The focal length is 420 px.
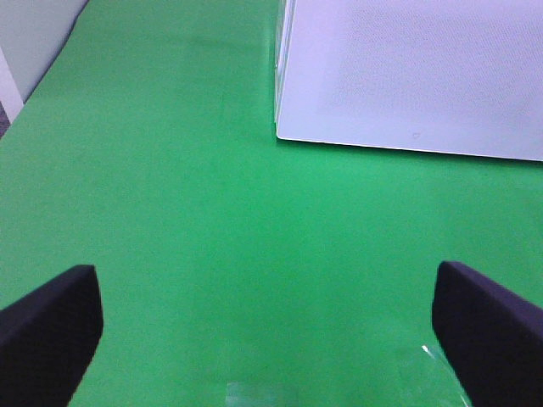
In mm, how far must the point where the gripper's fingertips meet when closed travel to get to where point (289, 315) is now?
270

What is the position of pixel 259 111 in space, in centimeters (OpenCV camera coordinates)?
(-1.5, -10.0, 56.7)

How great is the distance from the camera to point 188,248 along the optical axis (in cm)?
41.7

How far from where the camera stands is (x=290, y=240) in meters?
0.431

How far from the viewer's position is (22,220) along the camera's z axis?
0.428m

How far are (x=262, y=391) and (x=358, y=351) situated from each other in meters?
0.088

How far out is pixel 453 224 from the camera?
456 mm

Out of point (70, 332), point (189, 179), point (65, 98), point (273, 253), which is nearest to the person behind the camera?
point (70, 332)

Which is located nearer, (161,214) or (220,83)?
(161,214)

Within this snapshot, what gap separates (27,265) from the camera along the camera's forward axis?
394 mm

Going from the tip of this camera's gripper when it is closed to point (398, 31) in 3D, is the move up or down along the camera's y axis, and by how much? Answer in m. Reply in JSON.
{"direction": "up", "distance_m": 0.180}

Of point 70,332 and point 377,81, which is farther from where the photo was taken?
point 377,81

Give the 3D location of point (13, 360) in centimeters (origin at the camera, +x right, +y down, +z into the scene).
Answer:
(-4.9, 3.4, 8.1)

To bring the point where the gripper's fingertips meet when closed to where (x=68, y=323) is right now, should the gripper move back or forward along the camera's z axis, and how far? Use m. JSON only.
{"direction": "back", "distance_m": 0.019}

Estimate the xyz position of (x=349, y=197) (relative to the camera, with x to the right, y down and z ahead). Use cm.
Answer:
(9.0, 1.5, 47.3)

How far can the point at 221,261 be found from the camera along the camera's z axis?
40.9cm

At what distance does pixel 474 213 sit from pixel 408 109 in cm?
13.6

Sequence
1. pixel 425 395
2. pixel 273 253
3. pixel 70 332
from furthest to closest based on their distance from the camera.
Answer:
pixel 273 253, pixel 425 395, pixel 70 332

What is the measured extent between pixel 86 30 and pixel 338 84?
1.498 feet

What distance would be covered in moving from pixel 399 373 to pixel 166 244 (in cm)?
24.1

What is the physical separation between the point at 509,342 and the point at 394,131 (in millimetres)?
433

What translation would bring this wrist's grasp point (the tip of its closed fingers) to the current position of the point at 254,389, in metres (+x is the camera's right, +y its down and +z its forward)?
(-0.012, 0.130, 0.213)

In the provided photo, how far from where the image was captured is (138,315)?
36.9 centimetres

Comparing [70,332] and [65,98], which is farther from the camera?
[65,98]

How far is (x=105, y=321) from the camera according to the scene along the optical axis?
14.33 inches

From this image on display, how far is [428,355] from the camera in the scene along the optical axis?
0.361 m

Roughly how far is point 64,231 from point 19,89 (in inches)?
9.52
